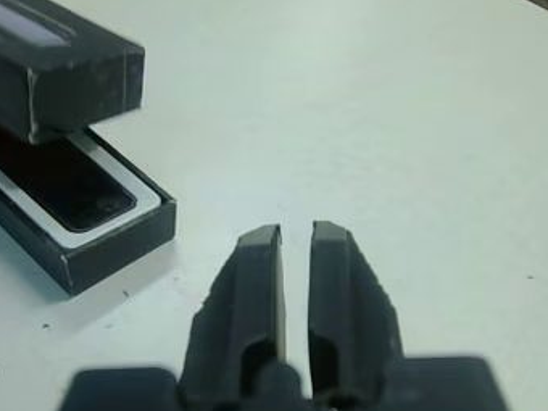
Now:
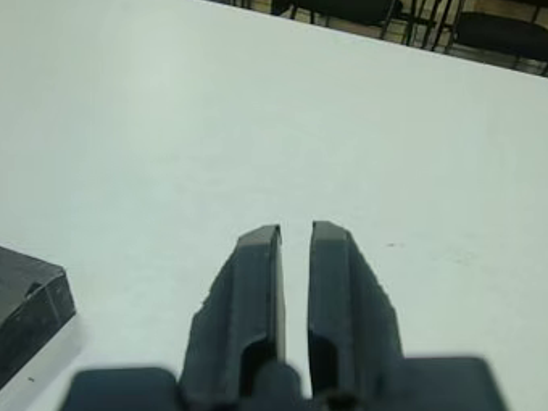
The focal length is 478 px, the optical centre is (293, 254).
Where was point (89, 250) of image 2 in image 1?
[209, 175]
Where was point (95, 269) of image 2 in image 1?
[209, 196]
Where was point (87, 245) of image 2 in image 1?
[209, 169]
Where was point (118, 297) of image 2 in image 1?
[221, 231]
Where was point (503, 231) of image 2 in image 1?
out of view
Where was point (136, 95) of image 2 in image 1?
[301, 27]
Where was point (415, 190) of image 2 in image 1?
out of view
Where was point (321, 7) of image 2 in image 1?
out of view
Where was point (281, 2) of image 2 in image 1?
out of view
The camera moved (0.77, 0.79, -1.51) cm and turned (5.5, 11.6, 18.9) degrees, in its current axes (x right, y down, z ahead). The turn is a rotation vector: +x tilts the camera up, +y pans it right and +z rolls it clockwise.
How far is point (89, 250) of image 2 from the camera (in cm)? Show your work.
Match in image 1: (209, 175)
Lens distortion: small
Corrected for the turn = (209, 175) rotated by (-5.5, -11.6, -18.9) degrees = (92, 267)
Shift in y = 267 - 250 = 17 px
Pixels from centre = 267 - 254 = 13 px
Depth = (focal length * move down - pixels from centre * move ahead) / shift = (478 * 0.79 - 13 * (-1.51)) / 17 = (377.62 - (-19.63)) / 17 = 397.25 / 17 = 23.4 cm
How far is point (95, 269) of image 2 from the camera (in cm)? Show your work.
Match in image 1: (209, 196)
Lens distortion: small
Corrected for the turn = (209, 196) rotated by (-5.5, -11.6, -18.9) degrees = (99, 288)
Shift in y = 288 - 269 = 19 px
Pixels from centre = 288 - 254 = 34 px
Depth = (focal length * move down - pixels from centre * move ahead) / shift = (478 * 0.79 - 34 * (-1.51)) / 19 = (377.62 - (-51.34)) / 19 = 428.96 / 19 = 22.6 cm
